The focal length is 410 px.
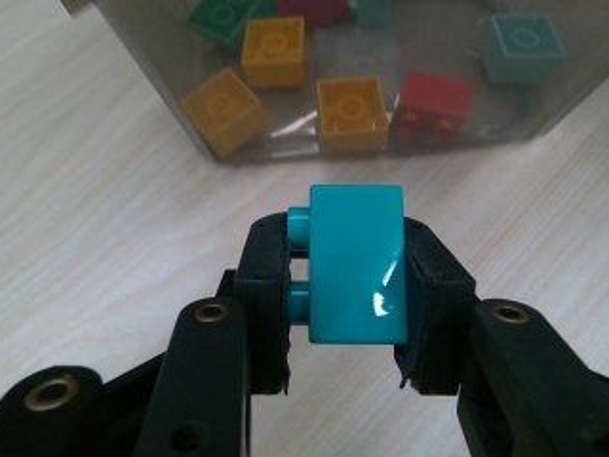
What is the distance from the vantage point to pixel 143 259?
20.7 cm

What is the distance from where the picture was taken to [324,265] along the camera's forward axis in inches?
3.54

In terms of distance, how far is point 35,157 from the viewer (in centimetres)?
23.4

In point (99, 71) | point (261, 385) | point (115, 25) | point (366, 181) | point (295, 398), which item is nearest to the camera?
point (261, 385)

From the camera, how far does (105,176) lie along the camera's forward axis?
0.227 metres

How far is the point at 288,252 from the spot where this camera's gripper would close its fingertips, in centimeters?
2.5

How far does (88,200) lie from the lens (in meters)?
0.222

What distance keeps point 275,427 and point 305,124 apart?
0.132 meters

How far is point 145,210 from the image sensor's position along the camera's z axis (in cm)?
21.8

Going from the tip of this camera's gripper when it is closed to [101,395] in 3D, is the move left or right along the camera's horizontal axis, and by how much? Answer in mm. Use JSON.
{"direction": "left", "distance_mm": 38}

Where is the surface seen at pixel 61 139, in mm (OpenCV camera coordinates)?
(-141, -52, 238)

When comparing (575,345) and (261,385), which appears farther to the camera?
(575,345)

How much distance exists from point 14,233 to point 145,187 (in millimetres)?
73

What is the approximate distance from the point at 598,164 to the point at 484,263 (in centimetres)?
8.6

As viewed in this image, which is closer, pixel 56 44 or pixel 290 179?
pixel 290 179

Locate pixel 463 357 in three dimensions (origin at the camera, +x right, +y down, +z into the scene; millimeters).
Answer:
(30, 24, 77)

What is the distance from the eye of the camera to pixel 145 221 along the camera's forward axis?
0.705 feet

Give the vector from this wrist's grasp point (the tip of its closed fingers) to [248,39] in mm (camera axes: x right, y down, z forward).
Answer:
(-27, -68, 19)

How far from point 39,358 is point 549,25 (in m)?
0.248

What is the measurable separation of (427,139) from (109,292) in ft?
0.570

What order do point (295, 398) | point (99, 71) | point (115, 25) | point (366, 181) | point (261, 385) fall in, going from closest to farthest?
point (261, 385) → point (115, 25) → point (295, 398) → point (366, 181) → point (99, 71)

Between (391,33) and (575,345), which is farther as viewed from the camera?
(575,345)

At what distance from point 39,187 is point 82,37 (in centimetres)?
11.3

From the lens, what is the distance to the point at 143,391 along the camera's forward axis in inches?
2.65

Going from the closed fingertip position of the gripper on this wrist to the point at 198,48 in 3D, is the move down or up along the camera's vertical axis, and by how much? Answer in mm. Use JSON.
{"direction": "up", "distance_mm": 67}

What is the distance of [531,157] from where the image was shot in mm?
219

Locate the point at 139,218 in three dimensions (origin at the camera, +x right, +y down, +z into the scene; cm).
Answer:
(-8.7, -0.5, 21.6)
